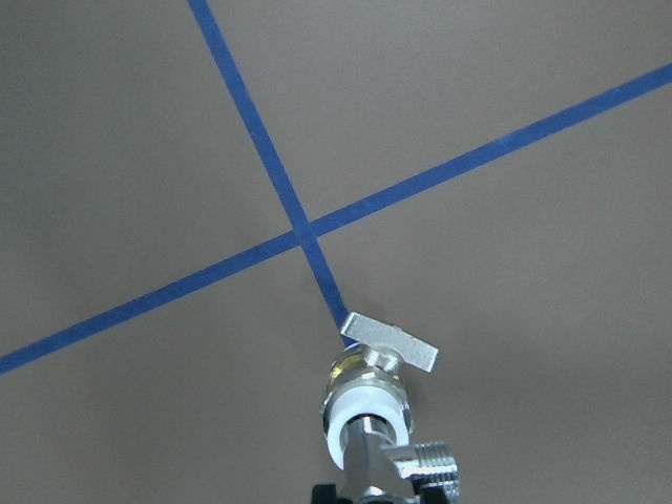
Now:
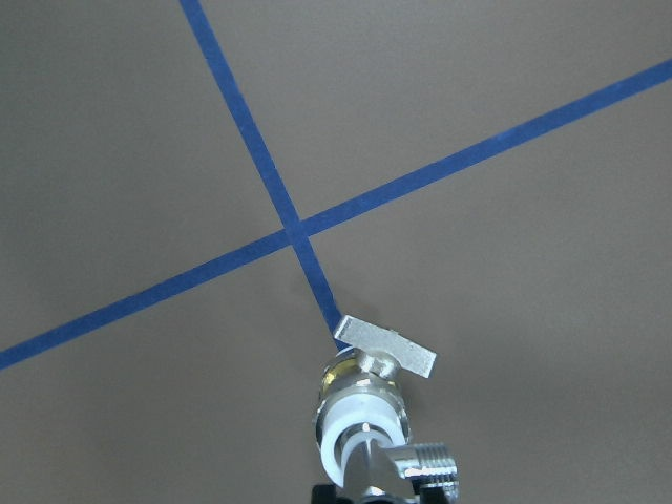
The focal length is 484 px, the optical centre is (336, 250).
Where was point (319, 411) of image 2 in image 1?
[326, 402]
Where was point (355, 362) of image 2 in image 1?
[361, 357]
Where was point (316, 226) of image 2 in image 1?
[324, 227]
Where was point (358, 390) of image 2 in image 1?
[363, 382]
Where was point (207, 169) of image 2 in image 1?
[220, 173]
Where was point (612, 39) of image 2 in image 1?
[610, 46]
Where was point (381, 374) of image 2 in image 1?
[385, 368]
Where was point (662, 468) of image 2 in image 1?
[660, 462]
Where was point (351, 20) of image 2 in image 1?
[357, 30]
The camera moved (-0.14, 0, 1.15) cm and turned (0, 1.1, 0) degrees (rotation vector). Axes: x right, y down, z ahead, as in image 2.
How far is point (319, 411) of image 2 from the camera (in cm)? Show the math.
In image 1: (326, 402)
Lens distortion: small
With the camera's turn undone = (326, 402) rotated by (0, -1.1, 0) degrees = (317, 402)
Parallax in y = 402 - 411 = -9 px, too small to triangulate
Estimated depth ~ 20.3 cm
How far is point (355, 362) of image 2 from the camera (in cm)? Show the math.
In image 1: (361, 357)
Lens distortion: small
With the camera's turn undone = (361, 357) rotated by (0, -1.1, 0) degrees = (352, 357)
Parallax in y = 357 - 362 = -5 px, too small to triangulate
Estimated depth ~ 23.0 cm
